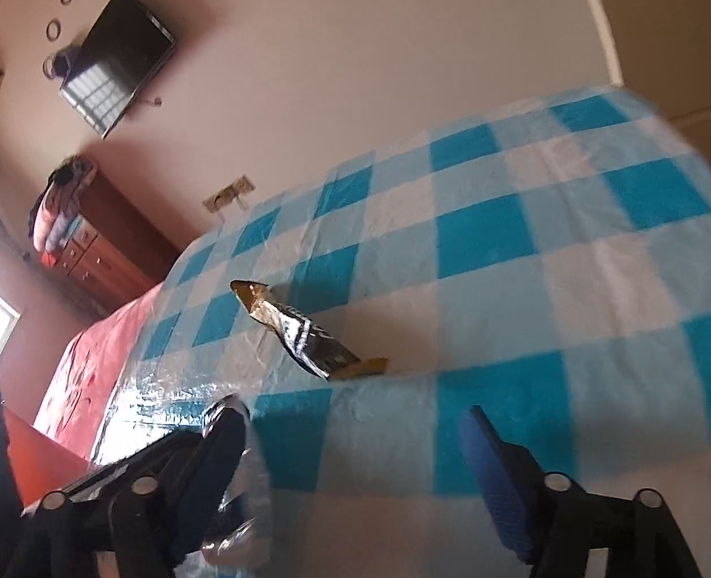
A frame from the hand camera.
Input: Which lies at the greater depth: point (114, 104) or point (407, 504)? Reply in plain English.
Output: Comparing point (114, 104) with point (407, 504), the object at greater depth is point (114, 104).
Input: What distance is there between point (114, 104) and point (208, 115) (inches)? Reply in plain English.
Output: Measured point to point, point (114, 104) and point (208, 115) are 19.8 in apart.
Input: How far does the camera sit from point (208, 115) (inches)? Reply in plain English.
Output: From the viewpoint of this photo, point (208, 115) is 51.9 in away.
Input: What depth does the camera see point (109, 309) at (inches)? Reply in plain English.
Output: Seen from the camera, point (109, 309) lies at a depth of 88.3 in.
